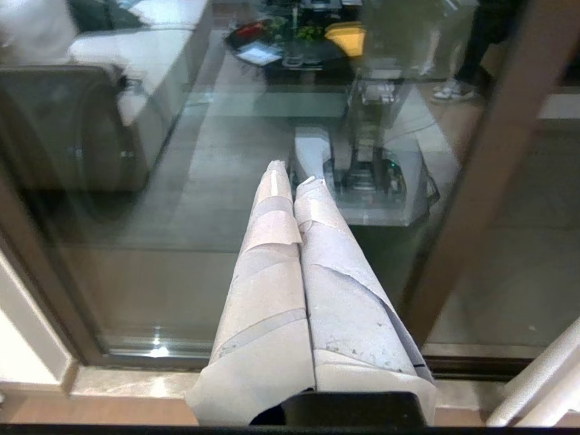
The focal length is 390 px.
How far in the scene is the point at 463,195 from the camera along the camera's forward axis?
2.521 feet

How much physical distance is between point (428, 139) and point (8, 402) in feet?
4.634

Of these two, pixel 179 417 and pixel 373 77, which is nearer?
pixel 373 77

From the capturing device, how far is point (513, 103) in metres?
0.643

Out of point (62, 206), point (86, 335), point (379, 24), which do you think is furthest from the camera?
point (86, 335)

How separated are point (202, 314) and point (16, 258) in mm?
487

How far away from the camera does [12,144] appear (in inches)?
27.12

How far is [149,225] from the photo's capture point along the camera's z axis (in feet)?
2.720

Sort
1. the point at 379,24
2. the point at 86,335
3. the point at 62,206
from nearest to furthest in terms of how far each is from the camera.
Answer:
the point at 379,24 < the point at 62,206 < the point at 86,335

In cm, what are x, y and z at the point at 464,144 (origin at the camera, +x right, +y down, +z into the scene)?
(29.7, -12.5, 70.3)

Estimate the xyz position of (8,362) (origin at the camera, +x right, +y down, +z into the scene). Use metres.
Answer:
(-0.814, 0.418, 1.051)

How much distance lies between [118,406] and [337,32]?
118.8 cm

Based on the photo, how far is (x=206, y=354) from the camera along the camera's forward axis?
1220 millimetres

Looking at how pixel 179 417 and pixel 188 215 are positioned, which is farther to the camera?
pixel 179 417

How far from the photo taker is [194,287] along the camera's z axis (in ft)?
3.230

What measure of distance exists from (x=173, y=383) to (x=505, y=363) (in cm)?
104.2

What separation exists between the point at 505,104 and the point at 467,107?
0.055 metres

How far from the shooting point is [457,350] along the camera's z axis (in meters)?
1.253

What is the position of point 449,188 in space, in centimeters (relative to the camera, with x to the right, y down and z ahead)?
(29.9, -5.2, 77.0)

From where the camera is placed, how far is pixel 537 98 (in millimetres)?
638

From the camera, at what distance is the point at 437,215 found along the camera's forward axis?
2.686ft

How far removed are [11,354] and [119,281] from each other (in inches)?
16.19

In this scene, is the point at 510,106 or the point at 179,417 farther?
the point at 179,417
